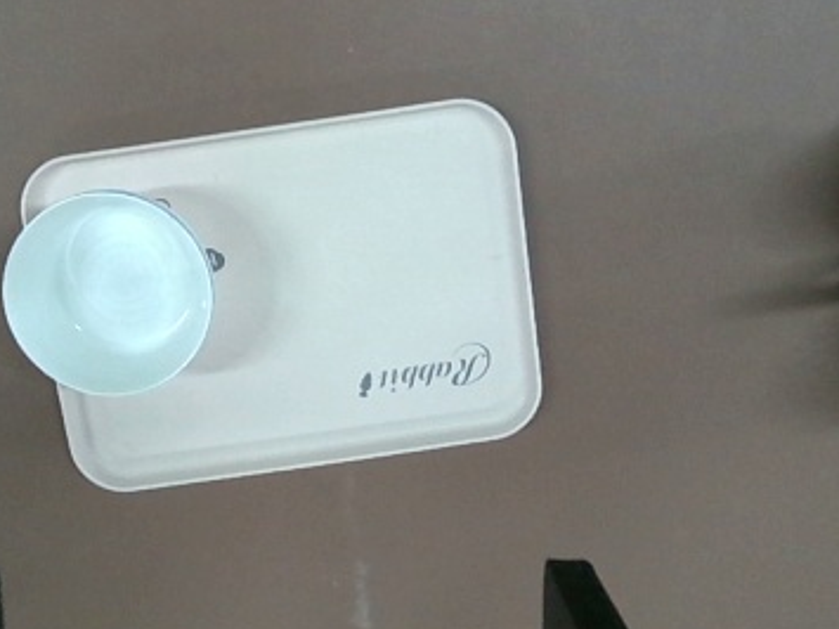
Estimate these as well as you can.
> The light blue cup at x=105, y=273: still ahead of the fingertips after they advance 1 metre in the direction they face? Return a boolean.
False
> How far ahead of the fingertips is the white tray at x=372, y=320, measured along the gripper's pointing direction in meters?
0.422 metres
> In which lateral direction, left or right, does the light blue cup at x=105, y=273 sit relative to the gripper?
Left
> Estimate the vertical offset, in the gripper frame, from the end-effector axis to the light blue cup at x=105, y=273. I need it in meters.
0.004 metres up
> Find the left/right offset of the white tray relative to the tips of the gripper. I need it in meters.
0.033 metres right
